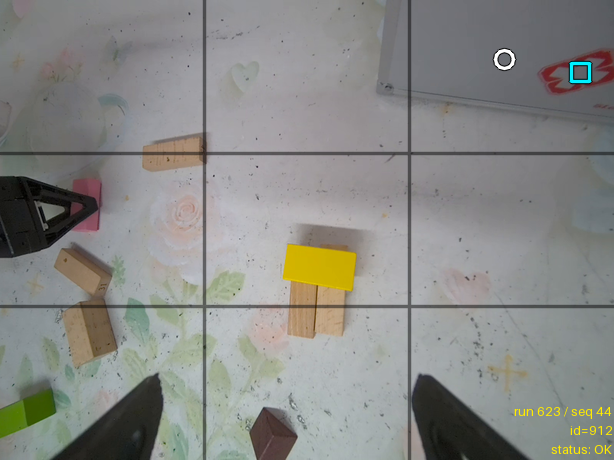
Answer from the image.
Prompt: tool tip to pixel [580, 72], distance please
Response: roughly 251 mm

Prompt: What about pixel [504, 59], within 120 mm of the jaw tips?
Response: No

